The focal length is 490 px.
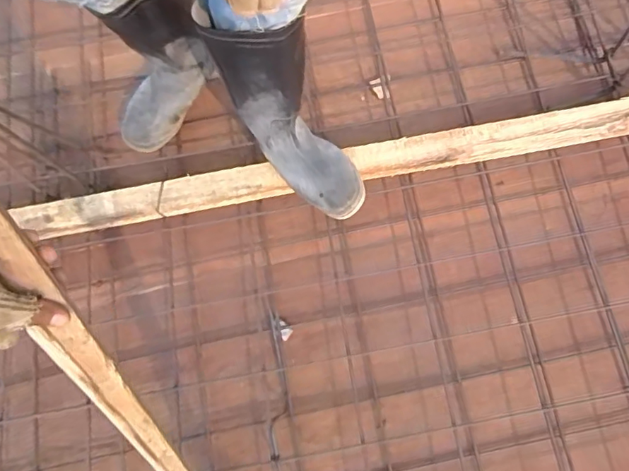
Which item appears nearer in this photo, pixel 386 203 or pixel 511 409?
pixel 511 409

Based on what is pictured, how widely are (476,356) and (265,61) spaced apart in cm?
63.1

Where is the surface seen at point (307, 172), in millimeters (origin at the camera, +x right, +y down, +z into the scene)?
(-7, -110, 870)

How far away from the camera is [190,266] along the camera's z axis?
101.0 cm

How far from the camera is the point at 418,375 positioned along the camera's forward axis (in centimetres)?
90.6

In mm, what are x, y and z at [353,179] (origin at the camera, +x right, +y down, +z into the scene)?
(74, -101, 872)

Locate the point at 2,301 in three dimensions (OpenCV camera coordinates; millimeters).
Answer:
(-252, 55, 441)

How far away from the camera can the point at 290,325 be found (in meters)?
0.955

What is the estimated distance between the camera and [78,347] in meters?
0.527

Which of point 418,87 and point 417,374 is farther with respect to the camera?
point 418,87

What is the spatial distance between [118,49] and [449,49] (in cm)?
77.0

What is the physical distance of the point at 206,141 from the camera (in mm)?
1104

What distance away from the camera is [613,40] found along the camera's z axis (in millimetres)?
1039

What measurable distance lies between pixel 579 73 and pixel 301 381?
2.959 feet

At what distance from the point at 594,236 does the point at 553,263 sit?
0.105 m

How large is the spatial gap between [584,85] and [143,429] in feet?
3.497

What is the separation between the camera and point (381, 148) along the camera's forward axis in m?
0.921

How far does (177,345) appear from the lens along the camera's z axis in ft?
3.154

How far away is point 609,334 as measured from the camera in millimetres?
863

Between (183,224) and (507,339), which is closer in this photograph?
(507,339)

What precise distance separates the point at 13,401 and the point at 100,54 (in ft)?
2.489
